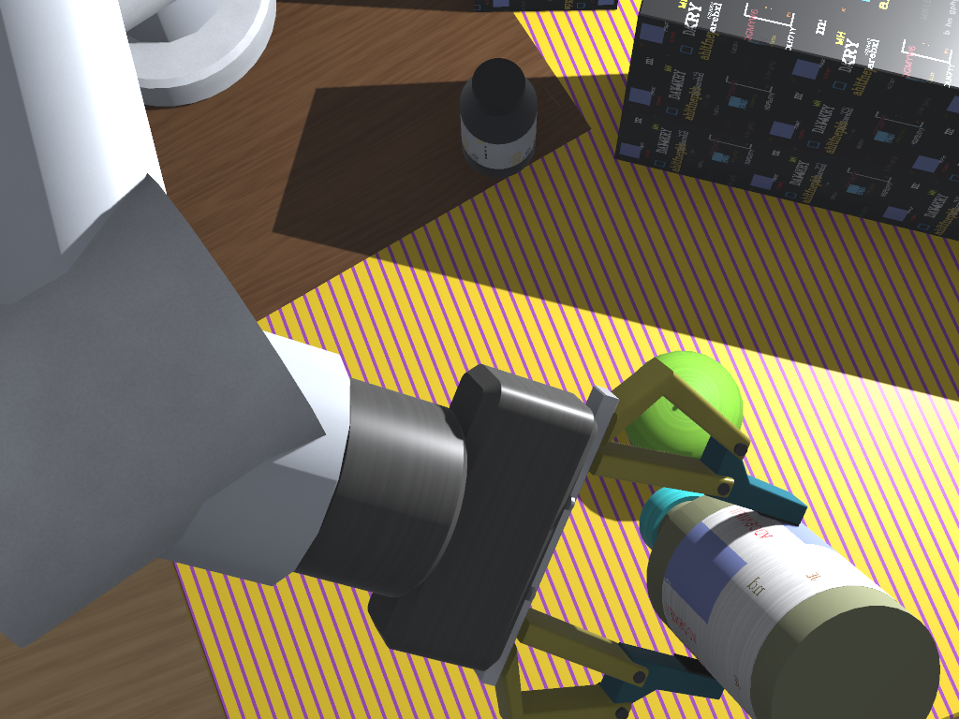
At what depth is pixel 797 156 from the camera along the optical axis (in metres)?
1.031

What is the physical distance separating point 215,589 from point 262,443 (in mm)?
528

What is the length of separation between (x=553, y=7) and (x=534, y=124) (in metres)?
0.108

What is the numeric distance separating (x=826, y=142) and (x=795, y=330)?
0.410 feet

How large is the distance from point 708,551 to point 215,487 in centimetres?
19.3

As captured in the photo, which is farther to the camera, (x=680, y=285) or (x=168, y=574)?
(x=168, y=574)

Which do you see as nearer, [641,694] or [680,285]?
[641,694]

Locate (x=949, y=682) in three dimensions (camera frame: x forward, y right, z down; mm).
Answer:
(1021, 263, 181)

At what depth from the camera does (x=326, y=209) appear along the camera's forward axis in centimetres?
109.7

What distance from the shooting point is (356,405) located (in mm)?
566

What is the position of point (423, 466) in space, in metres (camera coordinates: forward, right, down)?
(0.568, -0.017, 0.033)

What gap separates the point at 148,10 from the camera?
101.4cm

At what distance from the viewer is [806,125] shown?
0.989 meters

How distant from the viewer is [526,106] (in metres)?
1.036

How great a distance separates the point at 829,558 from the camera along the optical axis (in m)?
0.617

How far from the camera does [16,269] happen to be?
0.519 m
